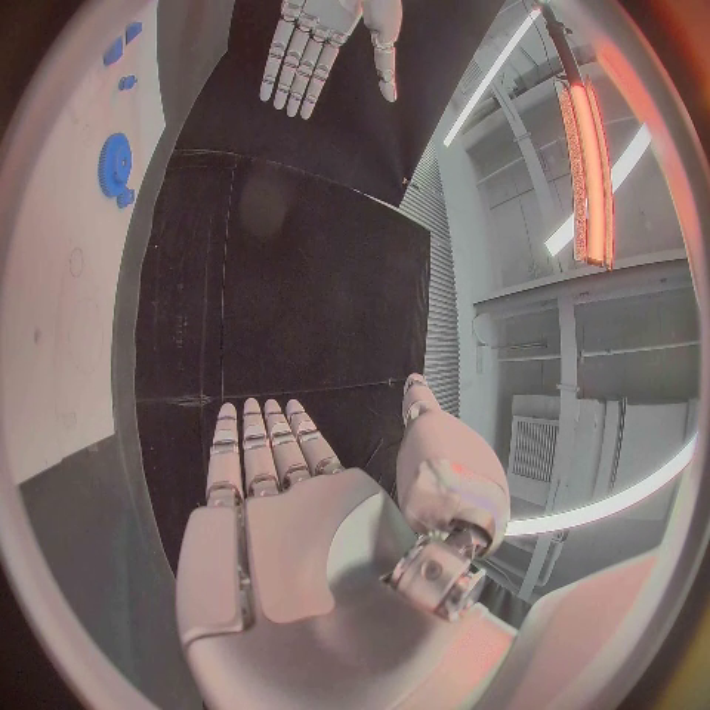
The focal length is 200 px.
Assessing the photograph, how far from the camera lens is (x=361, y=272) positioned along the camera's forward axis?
0.928 meters

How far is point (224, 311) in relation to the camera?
66.7 centimetres

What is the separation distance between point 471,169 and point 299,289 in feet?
8.596

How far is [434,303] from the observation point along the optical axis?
1253 mm

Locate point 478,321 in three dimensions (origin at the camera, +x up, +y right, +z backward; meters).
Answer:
(0.226, 1.120, -1.507)

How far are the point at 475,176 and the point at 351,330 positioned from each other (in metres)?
2.545

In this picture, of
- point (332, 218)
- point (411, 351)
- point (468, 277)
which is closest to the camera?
point (332, 218)

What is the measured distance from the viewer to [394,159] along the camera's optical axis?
82.5cm

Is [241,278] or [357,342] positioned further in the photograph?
[357,342]

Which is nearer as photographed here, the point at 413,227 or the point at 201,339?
the point at 201,339

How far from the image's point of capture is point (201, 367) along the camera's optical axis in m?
0.634

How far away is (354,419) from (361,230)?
74.2 centimetres

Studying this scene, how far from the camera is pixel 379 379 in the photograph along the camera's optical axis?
99.0 cm

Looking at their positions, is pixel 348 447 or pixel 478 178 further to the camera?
pixel 478 178

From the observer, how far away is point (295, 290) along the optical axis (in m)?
0.792

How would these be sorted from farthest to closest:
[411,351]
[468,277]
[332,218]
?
[468,277]
[411,351]
[332,218]

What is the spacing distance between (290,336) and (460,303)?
132.5 centimetres

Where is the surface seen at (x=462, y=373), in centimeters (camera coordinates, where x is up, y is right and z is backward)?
(-11.9, 87.8, -140.0)

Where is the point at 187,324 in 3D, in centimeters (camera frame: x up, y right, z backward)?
(8.8, -60.0, -60.0)

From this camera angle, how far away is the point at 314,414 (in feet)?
2.748

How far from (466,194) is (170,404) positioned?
271.5cm

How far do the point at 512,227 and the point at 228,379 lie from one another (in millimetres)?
2692

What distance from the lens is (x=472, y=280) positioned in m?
1.555
